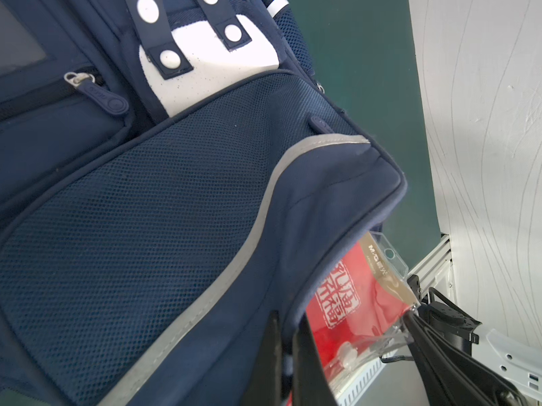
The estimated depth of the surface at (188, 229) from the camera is 5.6 in.
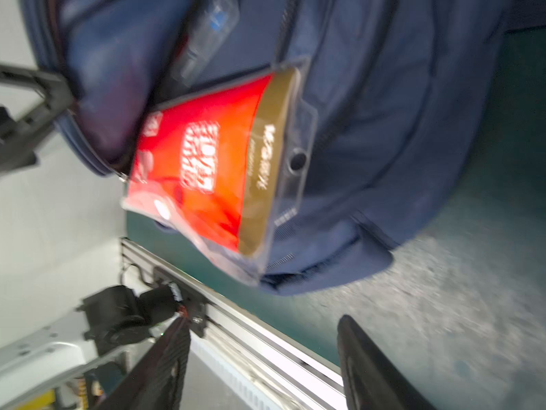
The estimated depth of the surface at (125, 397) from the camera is 2.4 in.
